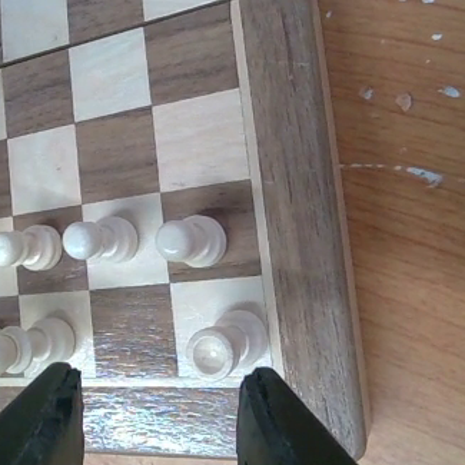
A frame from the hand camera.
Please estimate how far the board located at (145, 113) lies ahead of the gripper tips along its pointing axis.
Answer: around 112 millimeters
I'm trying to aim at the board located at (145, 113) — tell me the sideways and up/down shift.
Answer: 7 millimeters left, 10 millimeters up
